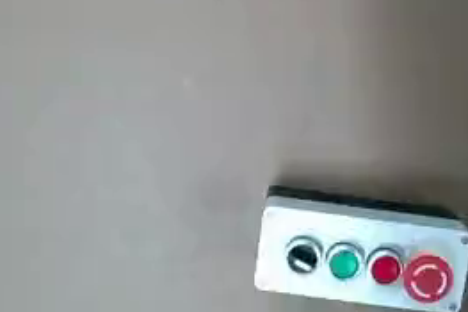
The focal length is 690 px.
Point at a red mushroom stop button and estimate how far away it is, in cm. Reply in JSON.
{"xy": [429, 279], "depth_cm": 54.0}
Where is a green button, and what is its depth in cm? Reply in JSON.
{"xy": [342, 264], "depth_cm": 54.7}
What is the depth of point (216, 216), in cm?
61.9
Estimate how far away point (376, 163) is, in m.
0.613
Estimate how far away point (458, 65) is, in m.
0.600
